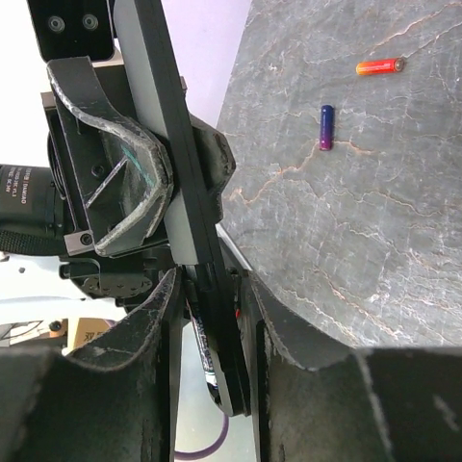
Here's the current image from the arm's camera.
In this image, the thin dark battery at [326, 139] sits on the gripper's right.
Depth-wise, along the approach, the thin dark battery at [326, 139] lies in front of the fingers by 21.2 cm.
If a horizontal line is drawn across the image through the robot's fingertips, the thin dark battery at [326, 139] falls above it.
